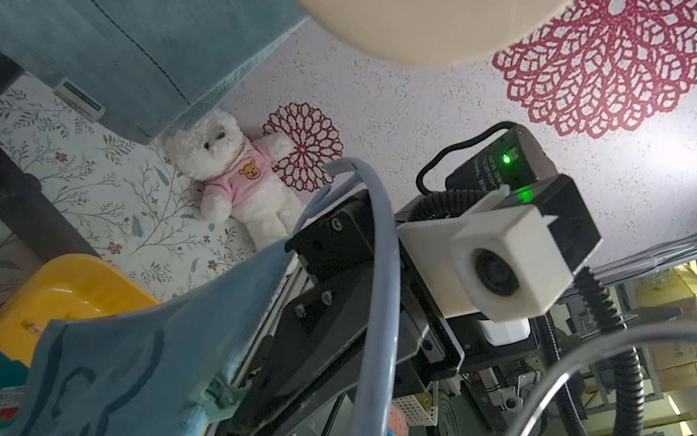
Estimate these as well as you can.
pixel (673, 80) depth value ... 0.614 metres
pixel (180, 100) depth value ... 0.327 metres
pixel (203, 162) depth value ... 0.679 metres
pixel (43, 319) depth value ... 0.440 metres
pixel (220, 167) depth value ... 0.688 metres
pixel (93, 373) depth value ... 0.231 metres
